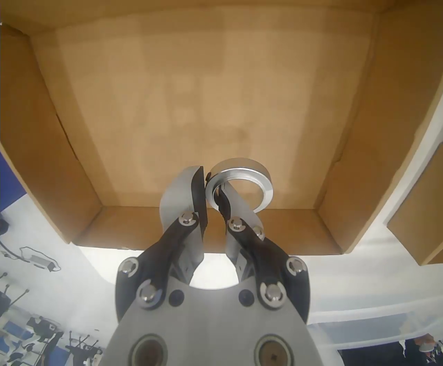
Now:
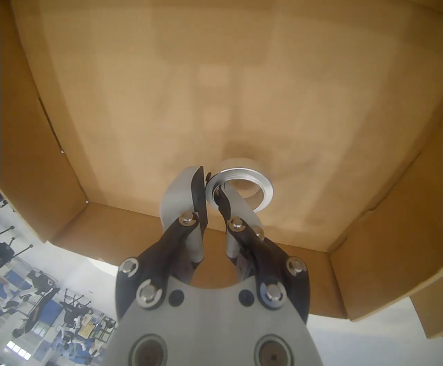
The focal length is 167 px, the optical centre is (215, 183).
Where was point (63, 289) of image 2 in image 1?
[66, 332]
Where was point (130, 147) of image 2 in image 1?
[138, 146]
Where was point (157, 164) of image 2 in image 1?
[163, 157]
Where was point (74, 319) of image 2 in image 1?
[84, 362]
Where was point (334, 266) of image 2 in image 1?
[322, 218]
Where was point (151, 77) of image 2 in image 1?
[153, 86]
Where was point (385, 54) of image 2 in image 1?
[315, 44]
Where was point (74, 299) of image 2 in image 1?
[80, 341]
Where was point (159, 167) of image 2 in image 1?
[165, 159]
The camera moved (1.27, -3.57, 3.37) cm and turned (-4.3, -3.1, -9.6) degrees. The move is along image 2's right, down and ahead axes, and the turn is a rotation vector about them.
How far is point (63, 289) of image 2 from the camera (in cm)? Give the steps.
In image 1: (66, 332)
Lens distortion: too large to triangulate
Estimated depth: about 309.1 cm
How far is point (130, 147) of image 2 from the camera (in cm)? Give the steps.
In image 1: (138, 146)
Lens distortion: small
Without the rotation = (138, 146) rotated by (4.3, 3.1, 9.6) degrees = (155, 122)
Disparity in x = 155 - 130 = 25 px
Pixels from centre = 155 - 215 = -60 px
Depth = (focal length * move right - pixels from centre * move ahead) / disparity = (167 * 1.27 - (-60) * 3.37) / 25 = (212.09 - (-202.2)) / 25 = 414.29 / 25 = 16.6 cm
